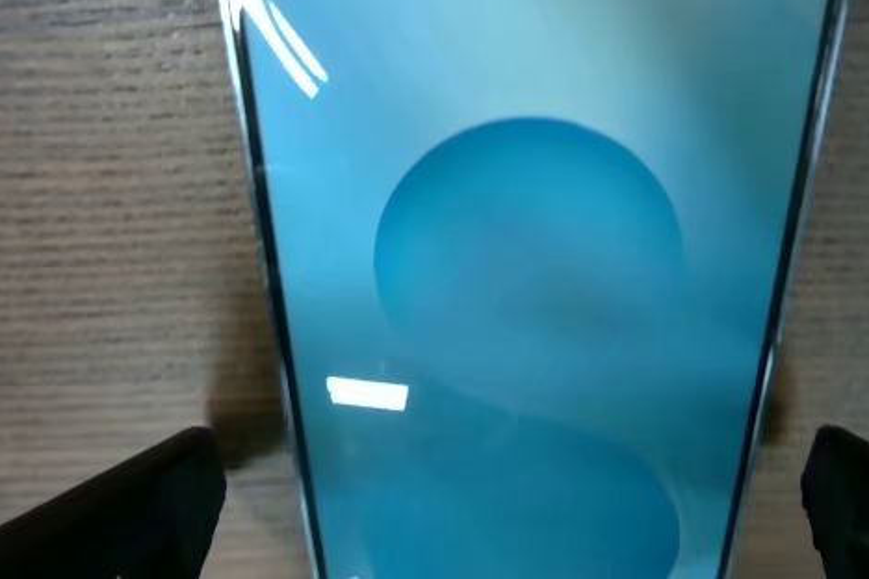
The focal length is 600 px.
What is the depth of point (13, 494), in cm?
10.3
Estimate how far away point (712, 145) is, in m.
0.077
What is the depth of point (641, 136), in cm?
7.6
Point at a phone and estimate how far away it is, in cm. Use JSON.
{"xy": [531, 78], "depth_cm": 7.3}
